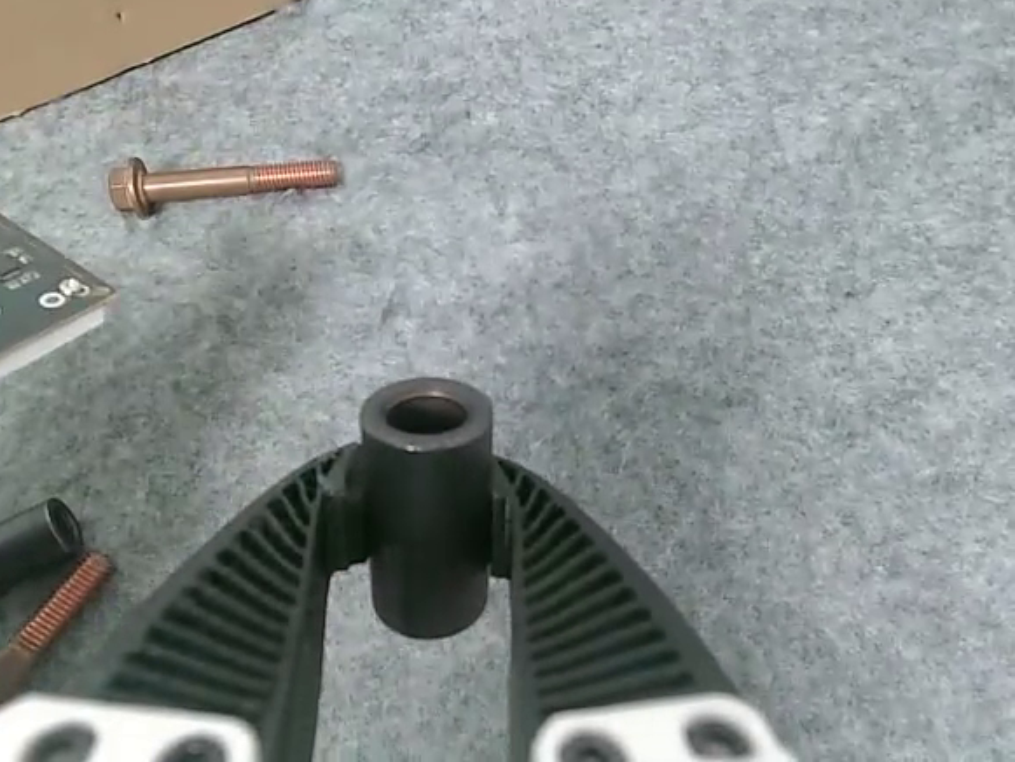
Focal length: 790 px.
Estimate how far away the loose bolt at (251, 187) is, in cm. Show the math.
Real size: about 7.2 cm
Edges: (109, 187), (329, 187)
Size in pixels = 329 - 109 = 220 px
Depth = focal length * real size / size in pixels = 790 * 7.2 / 220 = 25.9 cm
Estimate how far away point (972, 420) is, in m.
0.237
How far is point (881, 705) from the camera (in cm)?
20.5
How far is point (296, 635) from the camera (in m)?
0.090
